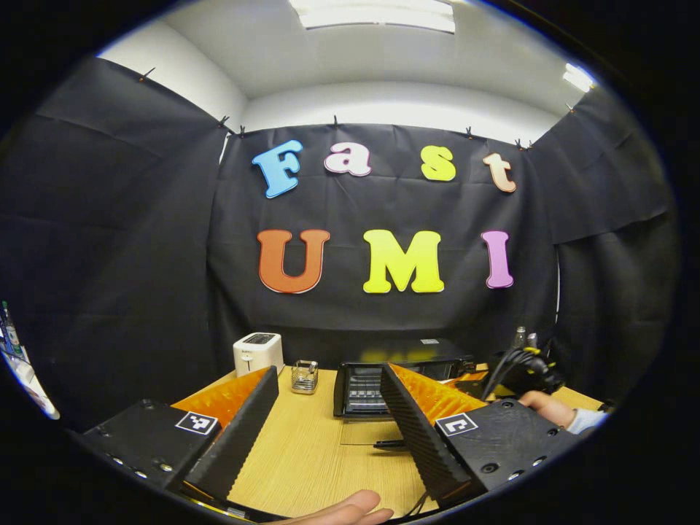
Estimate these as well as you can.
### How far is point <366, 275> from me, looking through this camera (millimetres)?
About 889 mm

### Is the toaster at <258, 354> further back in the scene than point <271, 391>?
Yes

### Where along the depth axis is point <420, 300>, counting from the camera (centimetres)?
About 86.2 cm

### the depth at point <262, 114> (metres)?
About 1.215 m

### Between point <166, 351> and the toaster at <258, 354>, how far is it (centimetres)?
About 42.3 cm

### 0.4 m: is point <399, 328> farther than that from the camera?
Yes

